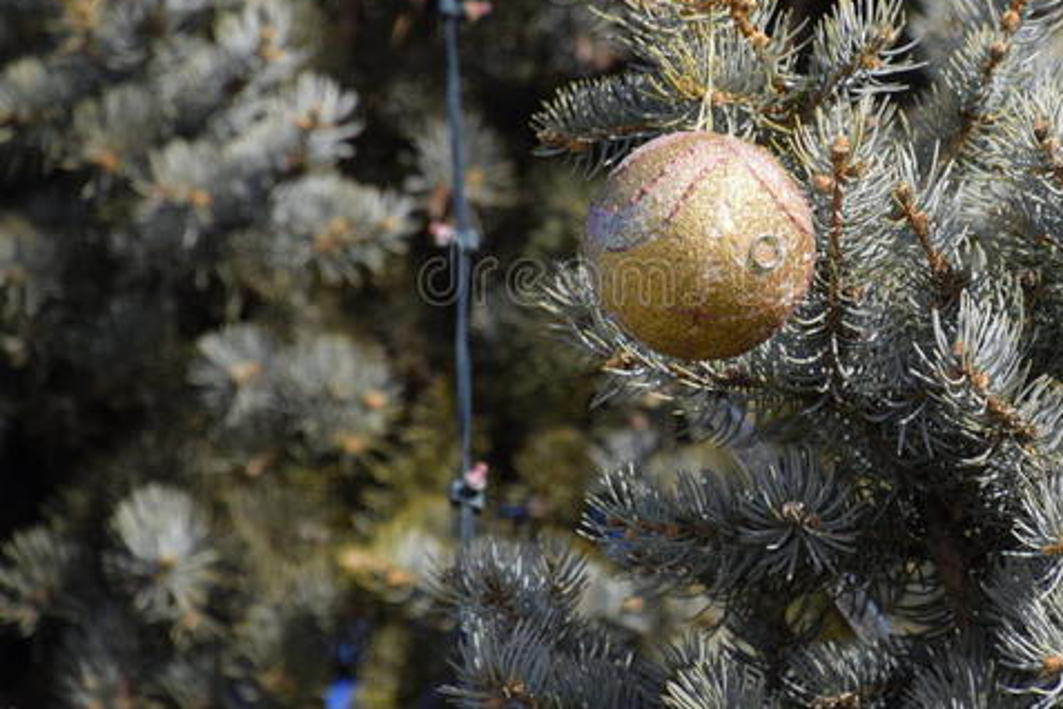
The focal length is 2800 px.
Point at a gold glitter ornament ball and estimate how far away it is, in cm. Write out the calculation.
Position in the image: (700, 244)
Opposite edges: (609, 179), (792, 311)
Span in the image = √((792 − 609)² + (311 − 179)²) = 226 px
Actual span ≈ 7.4 cm
Distance from the camera = focal length × actual span ÷ span in the image = 2800 × 7.4 ÷ 226 = 91.7 cm
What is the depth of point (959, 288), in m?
0.973
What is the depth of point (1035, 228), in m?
0.970
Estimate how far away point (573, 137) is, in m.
1.037
